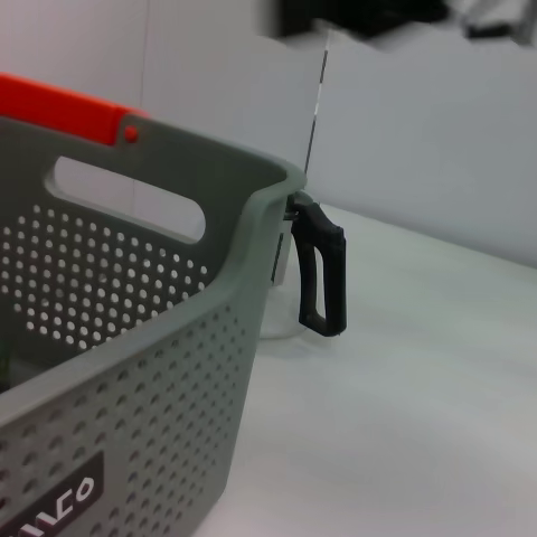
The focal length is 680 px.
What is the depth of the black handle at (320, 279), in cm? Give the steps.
Actual span ≈ 10.8 cm
Endpoints: (317, 204), (323, 335)
Span in pixels = √((323 - 317)² + (335 - 204)²) = 131 px
Depth = focal length × actual span / span in pixels = 680 × 10.8 / 131 = 56.1 cm
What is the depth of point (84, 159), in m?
0.401
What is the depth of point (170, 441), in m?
0.287
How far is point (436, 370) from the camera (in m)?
0.587
